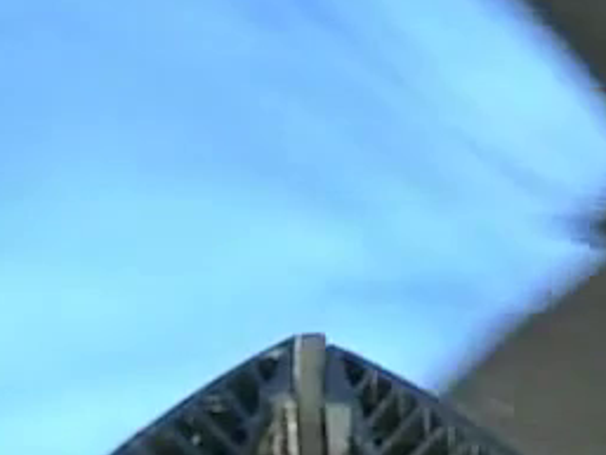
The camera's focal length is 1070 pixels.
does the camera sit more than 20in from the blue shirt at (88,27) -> No.
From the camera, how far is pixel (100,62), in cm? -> I'd estimate 17.3cm.
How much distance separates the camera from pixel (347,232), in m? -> I'd say 0.181m.
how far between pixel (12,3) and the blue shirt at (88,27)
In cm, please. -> 1.2cm or so.
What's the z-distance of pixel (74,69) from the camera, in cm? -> Its depth is about 17.4cm.
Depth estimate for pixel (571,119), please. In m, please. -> Around 0.164m.
